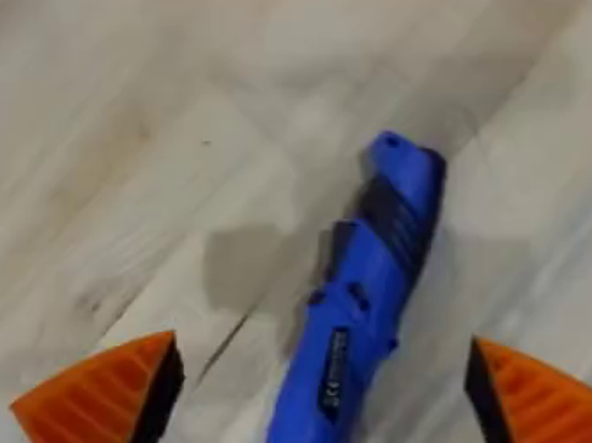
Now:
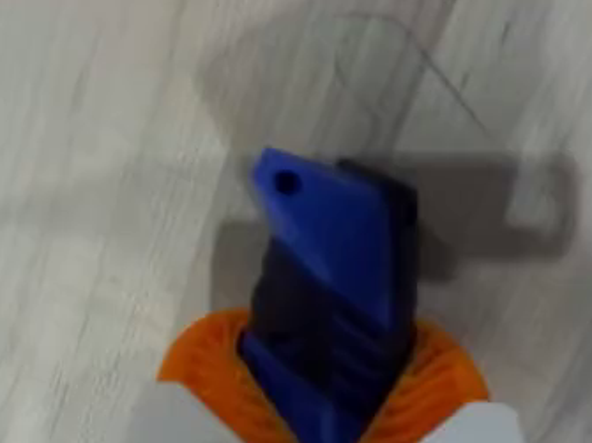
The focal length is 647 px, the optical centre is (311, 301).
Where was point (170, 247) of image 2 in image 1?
[320, 180]
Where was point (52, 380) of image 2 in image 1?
[218, 232]
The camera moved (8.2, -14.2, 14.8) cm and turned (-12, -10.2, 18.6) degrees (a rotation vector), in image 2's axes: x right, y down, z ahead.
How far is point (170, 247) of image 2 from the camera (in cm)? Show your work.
Match in image 1: (320, 180)
Lens distortion: small
With the camera's turn undone = (320, 180) rotated by (12, 10.2, -18.6) degrees = (374, 16)
Shift in y = 16 - 247 = -231 px
Pixels from centre = 16 - 301 = -285 px
Depth = (focal length × move down - pixels from centre × move ahead) / shift = (647 × (-14.2) - (-285) × 14.8) / (-231) = (-9187.4 - (-4218)) / (-231) = -4969.4 / (-231) = 21.5 cm
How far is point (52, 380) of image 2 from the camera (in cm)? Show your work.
Match in image 1: (218, 232)
Lens distortion: small
With the camera's turn undone = (218, 232) rotated by (12, 10.2, -18.6) degrees = (291, 110)
Shift in y = 110 - 380 = -270 px
Pixels from centre = 110 - 301 = -191 px
Depth = (focal length × move down - pixels from centre × move ahead) / shift = (647 × (-14.2) - (-191) × 14.8) / (-270) = (-9187.4 - (-2826.8)) / (-270) = -6360.6 / (-270) = 23.6 cm
